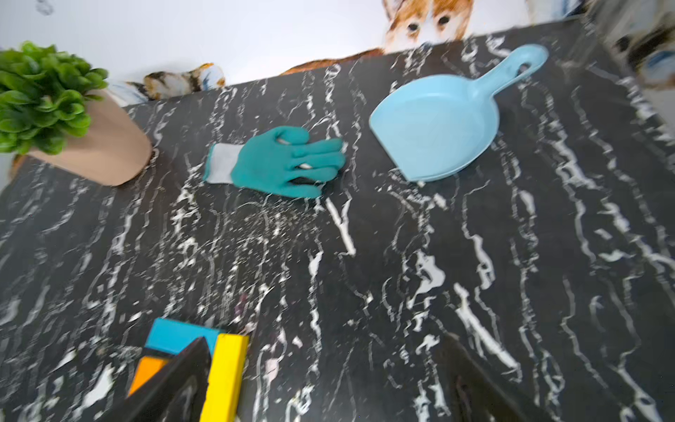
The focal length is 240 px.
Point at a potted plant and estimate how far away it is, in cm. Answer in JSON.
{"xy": [64, 123], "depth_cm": 29.2}
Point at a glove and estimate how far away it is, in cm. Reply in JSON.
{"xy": [277, 151], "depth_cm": 33.7}
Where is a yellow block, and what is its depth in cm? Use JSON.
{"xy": [219, 383], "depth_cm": 23.8}
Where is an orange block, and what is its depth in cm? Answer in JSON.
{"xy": [151, 364], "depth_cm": 26.2}
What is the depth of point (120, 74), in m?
0.512
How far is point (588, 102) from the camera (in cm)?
28.9
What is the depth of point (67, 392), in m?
0.285
